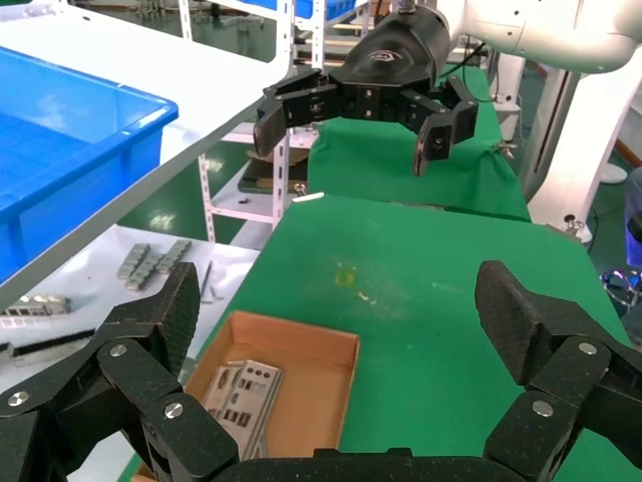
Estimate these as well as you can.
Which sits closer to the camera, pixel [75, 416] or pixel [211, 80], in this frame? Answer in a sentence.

Of pixel [75, 416] and pixel [211, 80], nearest the camera position is pixel [75, 416].

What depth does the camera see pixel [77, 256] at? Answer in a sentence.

Along the camera's viewing axis, pixel [77, 256] is 94.6 cm out.

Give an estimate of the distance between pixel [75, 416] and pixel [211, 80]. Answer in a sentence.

The distance of pixel [75, 416] from pixel [211, 80] is about 69.3 cm.

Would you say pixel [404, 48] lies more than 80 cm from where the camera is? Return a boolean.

false

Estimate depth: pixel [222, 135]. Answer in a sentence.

The distance between the lens and pixel [222, 135] is 56.5 cm.

